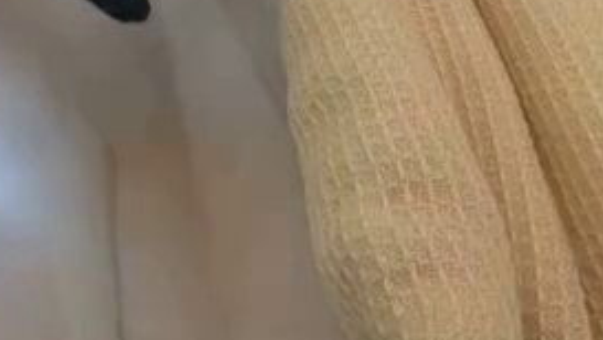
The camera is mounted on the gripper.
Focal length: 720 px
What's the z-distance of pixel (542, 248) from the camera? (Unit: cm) About 11 centimetres
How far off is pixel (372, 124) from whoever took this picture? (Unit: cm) About 12 centimetres
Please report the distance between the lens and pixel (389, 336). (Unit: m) About 0.09 metres
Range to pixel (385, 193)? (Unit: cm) About 11 centimetres
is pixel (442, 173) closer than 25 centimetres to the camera Yes
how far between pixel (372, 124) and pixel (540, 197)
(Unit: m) About 0.03 metres
